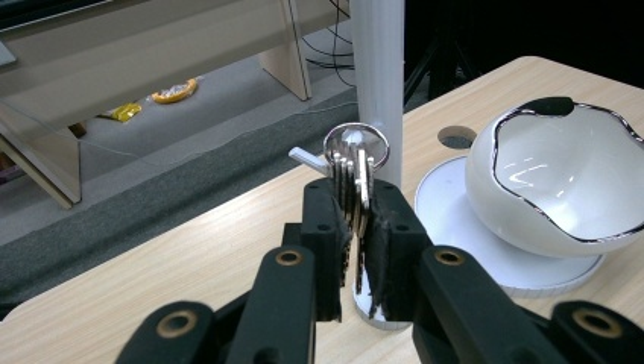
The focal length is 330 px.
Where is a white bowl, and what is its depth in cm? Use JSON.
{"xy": [555, 166], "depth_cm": 30.0}
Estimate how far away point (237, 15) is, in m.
1.288
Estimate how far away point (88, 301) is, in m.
0.335
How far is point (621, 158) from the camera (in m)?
0.265
